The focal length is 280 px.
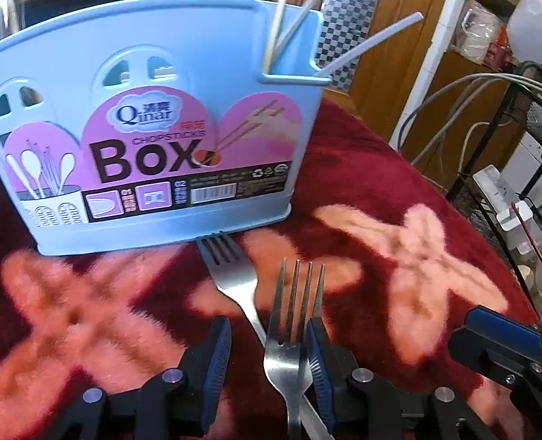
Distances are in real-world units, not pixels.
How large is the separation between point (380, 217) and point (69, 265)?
233 mm

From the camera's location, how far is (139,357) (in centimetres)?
10.4

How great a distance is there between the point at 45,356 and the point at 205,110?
0.144m

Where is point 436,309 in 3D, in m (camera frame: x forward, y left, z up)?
(0.150, -0.109, -0.056)

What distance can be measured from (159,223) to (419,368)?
17.2 cm

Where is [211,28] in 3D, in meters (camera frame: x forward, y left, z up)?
(0.088, 0.023, 0.077)

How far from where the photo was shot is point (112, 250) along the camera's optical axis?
0.488ft

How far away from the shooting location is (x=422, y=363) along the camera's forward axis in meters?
0.122

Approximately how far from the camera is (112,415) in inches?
2.17

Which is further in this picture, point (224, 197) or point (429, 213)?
point (429, 213)

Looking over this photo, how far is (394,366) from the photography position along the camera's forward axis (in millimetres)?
120

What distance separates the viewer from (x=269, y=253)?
164 millimetres

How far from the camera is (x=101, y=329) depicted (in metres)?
0.110

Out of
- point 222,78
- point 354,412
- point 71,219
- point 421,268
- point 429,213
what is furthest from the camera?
point 429,213

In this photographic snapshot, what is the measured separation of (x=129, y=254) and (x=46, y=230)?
2.31 inches

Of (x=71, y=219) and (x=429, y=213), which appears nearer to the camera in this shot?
(x=71, y=219)

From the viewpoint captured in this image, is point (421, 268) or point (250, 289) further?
point (421, 268)

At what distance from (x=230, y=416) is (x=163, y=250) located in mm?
101

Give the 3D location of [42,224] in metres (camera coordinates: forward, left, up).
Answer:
(0.122, 0.135, 0.003)

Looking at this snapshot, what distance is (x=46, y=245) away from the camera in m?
0.133

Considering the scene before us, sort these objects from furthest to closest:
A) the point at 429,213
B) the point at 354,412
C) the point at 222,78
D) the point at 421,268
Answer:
the point at 429,213 > the point at 421,268 > the point at 222,78 > the point at 354,412

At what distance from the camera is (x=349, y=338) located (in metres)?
0.129

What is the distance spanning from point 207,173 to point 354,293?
0.350 feet
